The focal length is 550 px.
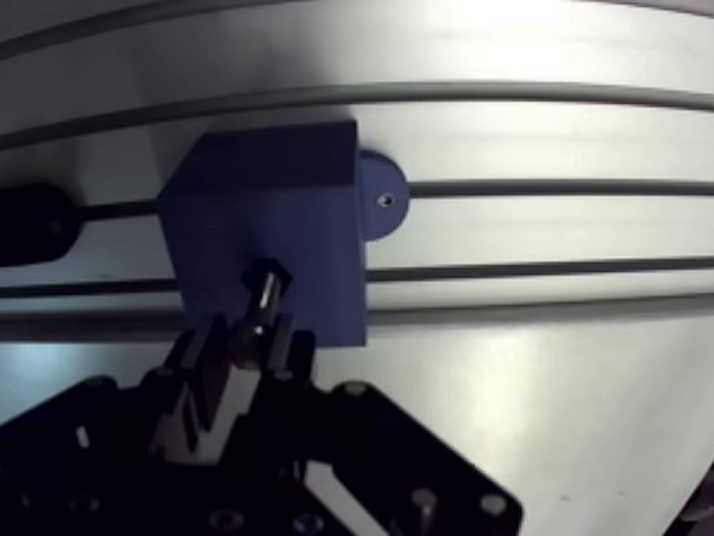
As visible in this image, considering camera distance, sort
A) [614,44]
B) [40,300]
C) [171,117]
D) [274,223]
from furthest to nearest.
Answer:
[40,300]
[171,117]
[614,44]
[274,223]

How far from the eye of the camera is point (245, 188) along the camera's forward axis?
193mm

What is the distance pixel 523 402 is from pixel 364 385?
0.238 m

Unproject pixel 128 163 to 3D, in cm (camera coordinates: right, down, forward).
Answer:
(-11.5, -5.4, 25.7)

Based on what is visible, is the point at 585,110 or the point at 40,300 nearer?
the point at 585,110

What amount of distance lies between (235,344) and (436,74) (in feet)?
0.484

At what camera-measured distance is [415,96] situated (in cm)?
24.3

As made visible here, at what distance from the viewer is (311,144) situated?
0.223m

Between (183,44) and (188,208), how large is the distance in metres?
0.087

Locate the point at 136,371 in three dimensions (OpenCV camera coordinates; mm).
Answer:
(-140, 65, 323)

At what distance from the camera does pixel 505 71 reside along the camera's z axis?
230 mm

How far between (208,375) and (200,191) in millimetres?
76

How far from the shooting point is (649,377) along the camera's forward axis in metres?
0.323

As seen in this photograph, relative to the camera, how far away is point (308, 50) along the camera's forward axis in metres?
0.227

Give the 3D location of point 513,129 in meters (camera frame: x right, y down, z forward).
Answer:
(0.074, -0.066, 0.245)

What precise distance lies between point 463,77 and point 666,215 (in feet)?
0.463

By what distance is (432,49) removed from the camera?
0.226m

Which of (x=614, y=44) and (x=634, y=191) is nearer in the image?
(x=614, y=44)

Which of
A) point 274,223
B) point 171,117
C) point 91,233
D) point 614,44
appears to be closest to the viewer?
point 274,223

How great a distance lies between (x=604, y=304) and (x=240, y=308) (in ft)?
0.696

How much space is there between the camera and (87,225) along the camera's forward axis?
0.277m

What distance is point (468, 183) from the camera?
10.60 inches

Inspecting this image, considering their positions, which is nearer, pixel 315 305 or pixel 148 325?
pixel 315 305
